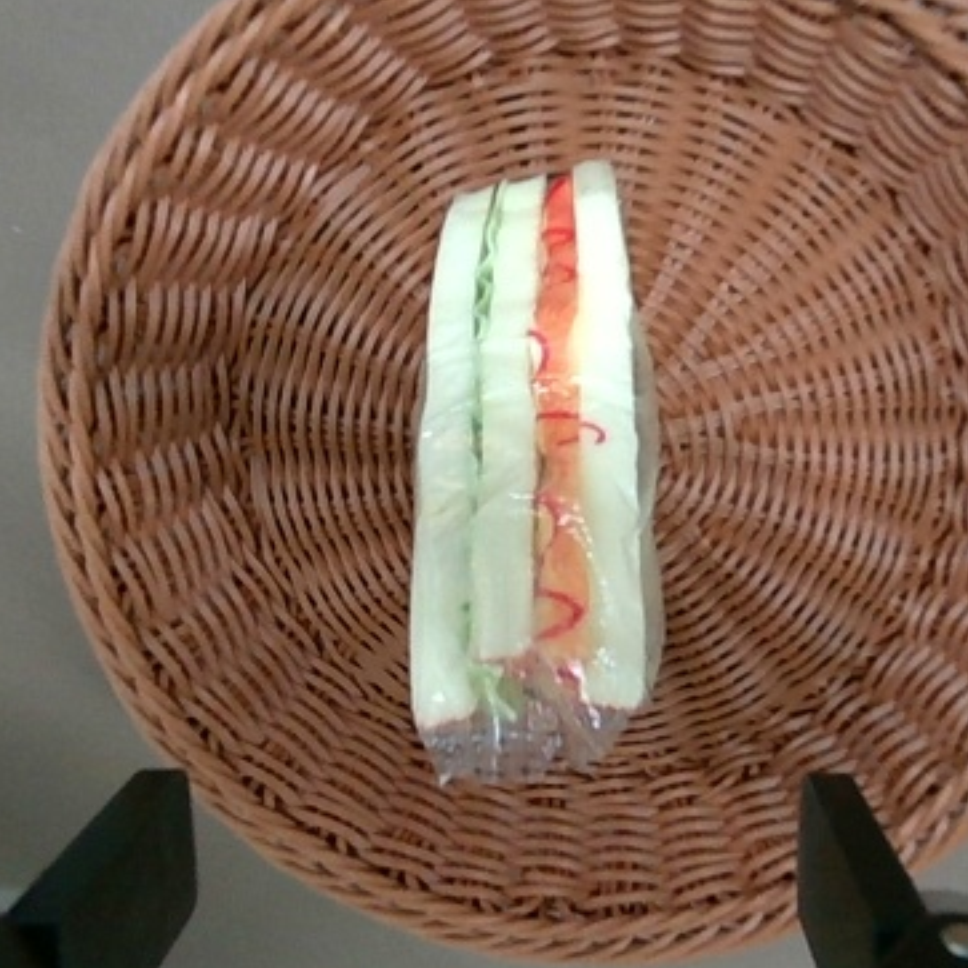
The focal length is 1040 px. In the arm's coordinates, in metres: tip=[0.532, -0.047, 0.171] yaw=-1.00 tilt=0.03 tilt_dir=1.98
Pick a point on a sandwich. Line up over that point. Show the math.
Sandwich: pixel (534, 468)
Where the gripper would land: (525, 687)
Offset right in the image ≈ 0.002 m
Offset up in the image ≈ 0.039 m
Image right, in the arm's axes = (cos(yaw), sin(yaw)) = (cos(-1.00), sin(-1.00)) = (0.540, -0.841)
Image up, in the arm's axes = (-sin(yaw), cos(yaw)) = (0.841, 0.540)
Move = offset right · image right + offset up · image up = 0.002 · (0.540, -0.841) + 0.039 · (0.841, 0.540) = (0.034, 0.019) m
Goal = tip + move = (0.532, -0.047) + (0.034, 0.019) = (0.566, -0.028) m
Distance to move = √(0.034² + 0.019²) = 0.039 m
Lined up to begin with (within 0.02 m)? 0.039 ≥ 0.02, so no
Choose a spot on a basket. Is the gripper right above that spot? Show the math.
Basket: pixel (894, 334)
Where the gripper would land: (525, 687)
Offset right in the image ≈ 0.100 m
Offset up in the image ≈ 0.063 m
Image right, in the arm's axes = (cos(yaw), sin(yaw)) = (cos(-1.00), sin(-1.00)) = (0.540, -0.841)
Image up, in the arm's axes = (-sin(yaw), cos(yaw)) = (0.841, 0.540)
Move = offset right · image right + offset up · image up = 0.100 · (0.540, -0.841) + 0.063 · (0.841, 0.540) = (0.107, -0.050) m
Goal = tip + move = (0.532, -0.047) + (0.107, -0.050) = (0.639, -0.097) m
Distance to move = √(0.107² + (-0.050)²) = 0.118 m
Lined up (within 0.02 m)? 0.118 ≥ 0.02, so no
